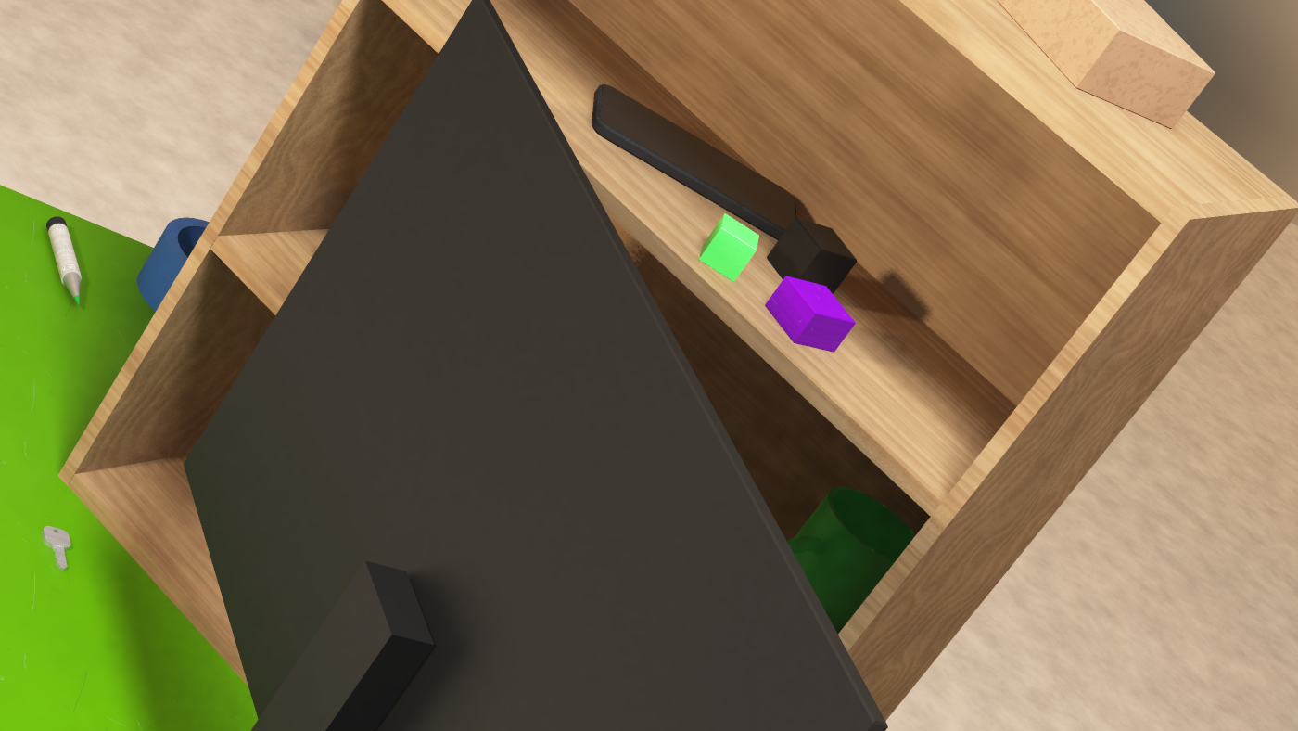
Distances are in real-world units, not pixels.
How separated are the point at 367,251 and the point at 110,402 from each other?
32.9 cm

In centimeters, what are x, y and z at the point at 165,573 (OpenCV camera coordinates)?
(-31.7, 13.7, 167.1)

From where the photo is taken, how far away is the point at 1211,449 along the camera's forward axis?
526.5 centimetres

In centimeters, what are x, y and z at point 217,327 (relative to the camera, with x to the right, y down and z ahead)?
(-28.9, -2.5, 170.6)

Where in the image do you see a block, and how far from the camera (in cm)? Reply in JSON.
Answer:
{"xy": [729, 248], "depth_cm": 146.0}

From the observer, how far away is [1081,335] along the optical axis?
1.33 metres

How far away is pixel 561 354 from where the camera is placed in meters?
1.24

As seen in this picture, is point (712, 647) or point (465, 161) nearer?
point (712, 647)

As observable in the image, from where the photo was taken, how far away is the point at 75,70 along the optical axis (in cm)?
370.7

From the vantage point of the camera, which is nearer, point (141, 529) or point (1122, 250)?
point (1122, 250)

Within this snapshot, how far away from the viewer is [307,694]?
129.9 cm

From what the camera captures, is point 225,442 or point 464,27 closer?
point 464,27

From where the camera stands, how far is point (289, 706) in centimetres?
131.0

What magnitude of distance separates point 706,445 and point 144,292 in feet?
3.07

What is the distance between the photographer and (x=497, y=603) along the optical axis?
123.0 centimetres

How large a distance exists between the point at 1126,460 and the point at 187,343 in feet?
11.34

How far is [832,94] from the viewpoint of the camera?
1615 millimetres

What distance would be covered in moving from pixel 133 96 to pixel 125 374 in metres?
2.15

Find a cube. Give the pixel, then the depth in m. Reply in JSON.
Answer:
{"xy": [811, 254], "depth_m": 1.501}
